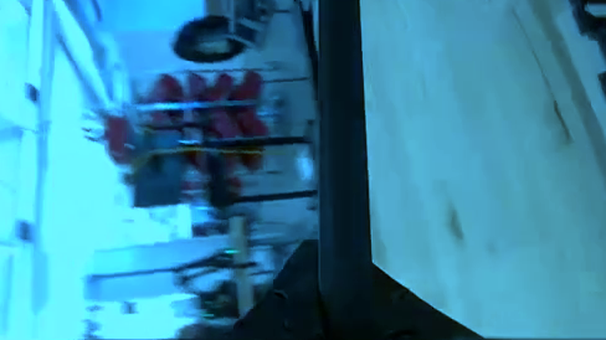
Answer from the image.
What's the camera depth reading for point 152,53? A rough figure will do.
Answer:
About 11 ft
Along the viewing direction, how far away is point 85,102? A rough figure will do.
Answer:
About 10 ft
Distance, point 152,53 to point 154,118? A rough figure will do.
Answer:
About 2 ft
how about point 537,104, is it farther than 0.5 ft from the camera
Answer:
Yep
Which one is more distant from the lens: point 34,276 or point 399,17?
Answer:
Point 34,276
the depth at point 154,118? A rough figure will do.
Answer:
About 10 ft
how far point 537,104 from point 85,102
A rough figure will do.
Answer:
About 12 ft
